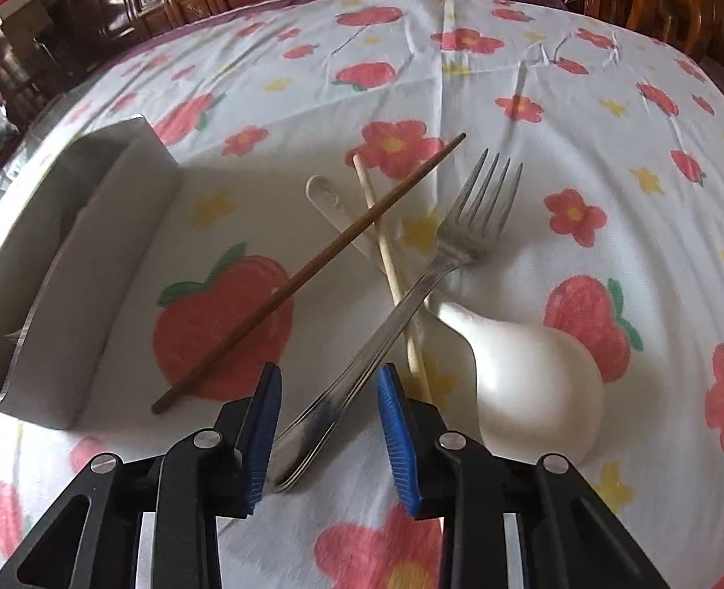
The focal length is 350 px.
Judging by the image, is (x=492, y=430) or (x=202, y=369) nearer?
(x=492, y=430)

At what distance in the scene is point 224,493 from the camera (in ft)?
0.205

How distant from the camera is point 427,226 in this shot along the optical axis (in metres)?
0.163

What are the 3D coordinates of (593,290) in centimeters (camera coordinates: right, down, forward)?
(10.6, -0.1, 13.4)

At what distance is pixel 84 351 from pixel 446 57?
0.338 metres

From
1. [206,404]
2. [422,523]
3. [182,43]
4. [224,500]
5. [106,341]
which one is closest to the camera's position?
[224,500]

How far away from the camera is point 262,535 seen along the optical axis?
110 millimetres

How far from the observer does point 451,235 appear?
0.517 feet

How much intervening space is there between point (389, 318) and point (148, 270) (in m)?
0.146

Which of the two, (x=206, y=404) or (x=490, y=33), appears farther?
(x=490, y=33)

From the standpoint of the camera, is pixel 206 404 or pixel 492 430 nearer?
pixel 492 430

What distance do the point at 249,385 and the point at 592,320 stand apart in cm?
15.1

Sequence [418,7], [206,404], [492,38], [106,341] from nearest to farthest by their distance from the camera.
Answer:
[206,404] → [106,341] → [492,38] → [418,7]

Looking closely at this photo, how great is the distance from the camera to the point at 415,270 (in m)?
0.152

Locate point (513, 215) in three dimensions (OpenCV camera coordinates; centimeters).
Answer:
(7.6, -3.8, 15.8)

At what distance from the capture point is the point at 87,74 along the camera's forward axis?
1.013 meters

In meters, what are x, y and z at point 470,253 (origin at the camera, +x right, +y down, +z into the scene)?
(0.049, -0.018, 0.152)

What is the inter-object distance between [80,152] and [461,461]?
0.326 m

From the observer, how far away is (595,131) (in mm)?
179

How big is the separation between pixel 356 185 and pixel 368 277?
5.8 cm

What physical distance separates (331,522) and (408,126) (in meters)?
0.213

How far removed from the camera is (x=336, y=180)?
0.186 meters

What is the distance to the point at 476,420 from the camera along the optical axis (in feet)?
0.394
